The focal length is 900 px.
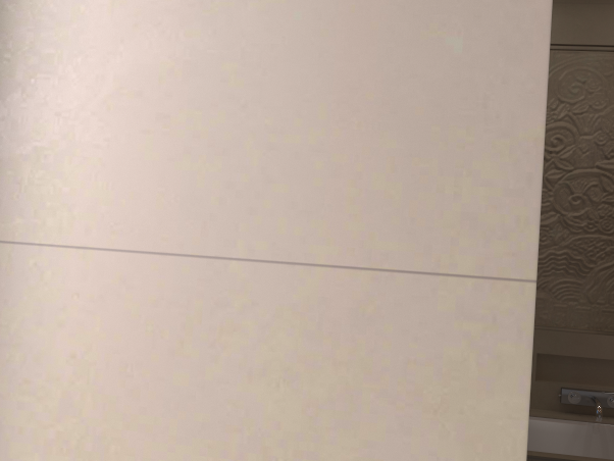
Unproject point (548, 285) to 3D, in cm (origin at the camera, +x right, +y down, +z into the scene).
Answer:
(111, 25, 418)

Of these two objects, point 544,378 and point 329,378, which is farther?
point 544,378

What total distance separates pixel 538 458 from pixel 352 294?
270 centimetres

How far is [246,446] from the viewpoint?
2.07 ft

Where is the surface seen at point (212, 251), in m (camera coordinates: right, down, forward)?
(-0.07, 0.01, 0.64)

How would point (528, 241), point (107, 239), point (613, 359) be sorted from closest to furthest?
point (528, 241), point (107, 239), point (613, 359)

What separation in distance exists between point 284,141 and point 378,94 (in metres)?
0.07

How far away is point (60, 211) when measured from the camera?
2.18 feet

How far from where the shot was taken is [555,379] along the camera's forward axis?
4164 millimetres

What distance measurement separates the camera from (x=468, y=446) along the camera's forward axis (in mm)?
602

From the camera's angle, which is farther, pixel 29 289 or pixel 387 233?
pixel 29 289

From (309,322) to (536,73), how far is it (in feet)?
0.75

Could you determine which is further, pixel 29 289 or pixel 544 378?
pixel 544 378

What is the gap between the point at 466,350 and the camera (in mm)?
605

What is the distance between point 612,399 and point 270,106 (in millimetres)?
3738

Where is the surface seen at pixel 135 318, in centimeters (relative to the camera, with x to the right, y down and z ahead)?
(-12, 6, 65)

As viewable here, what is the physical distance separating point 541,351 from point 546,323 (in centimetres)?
13

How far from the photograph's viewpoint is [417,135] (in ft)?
2.02

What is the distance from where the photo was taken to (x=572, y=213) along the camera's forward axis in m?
4.17

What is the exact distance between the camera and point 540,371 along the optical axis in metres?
4.18

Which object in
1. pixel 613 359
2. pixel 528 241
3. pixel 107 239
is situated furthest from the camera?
pixel 613 359

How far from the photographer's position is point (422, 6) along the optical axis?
0.62m

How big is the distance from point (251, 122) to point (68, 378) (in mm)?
227
